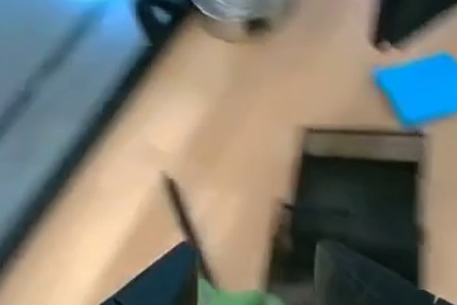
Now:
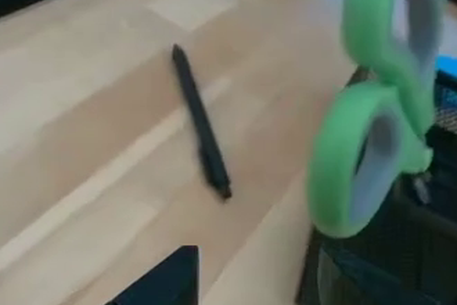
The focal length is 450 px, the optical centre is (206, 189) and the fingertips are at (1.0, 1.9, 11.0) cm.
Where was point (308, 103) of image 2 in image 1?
[274, 172]
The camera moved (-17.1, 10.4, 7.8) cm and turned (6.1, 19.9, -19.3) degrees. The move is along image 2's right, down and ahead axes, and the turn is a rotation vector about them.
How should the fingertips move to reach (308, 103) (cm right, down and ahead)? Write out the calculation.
Same point in image 1: (274, 172)
Lens distortion: small
Corrected for the turn = (274, 172) rotated by (-6.1, -19.9, 19.3) degrees = (112, 217)
Shift in x = 112 - 308 = -196 px
Pixels from centre = 112 - 206 = -94 px
Depth = (focal length * move right - pixels from centre * move ahead) / shift = (450 * (-17.1) - (-94) * 7.8) / (-196) = (-7695 - (-733.2)) / (-196) = -6961.8 / (-196) = 35.5 cm
Right of the camera = (x - centre x) * depth / focal length = (308 - 206) * 35.5 / 450 = 8.0 cm
Down from the camera = (y - centre y) * depth / focal length = (103 - 189) * 35.5 / 450 = -6.8 cm
Offset = (right, down, depth) - fingertips = (8.0, -6.8, 35.5) - (1.0, 1.9, 11.0) = (7.0, -8.7, 24.5) cm
Between the fingers? no
